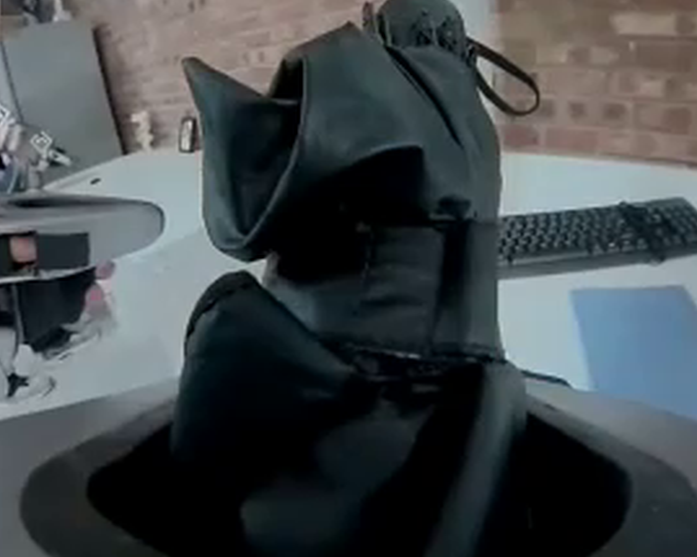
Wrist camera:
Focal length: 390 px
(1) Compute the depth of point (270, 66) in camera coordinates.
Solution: Somewhere near 109.2 centimeters.
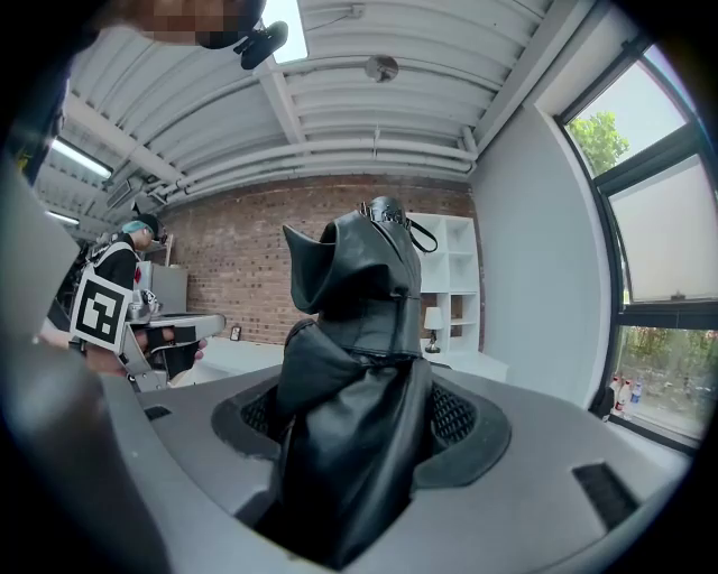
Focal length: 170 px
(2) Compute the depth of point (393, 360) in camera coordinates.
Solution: Somewhere near 8.3 centimeters.
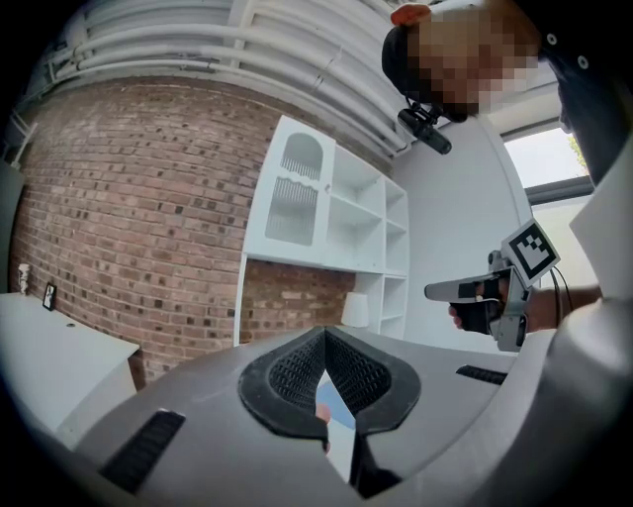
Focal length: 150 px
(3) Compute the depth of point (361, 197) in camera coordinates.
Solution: Somewhere near 103.1 centimeters.
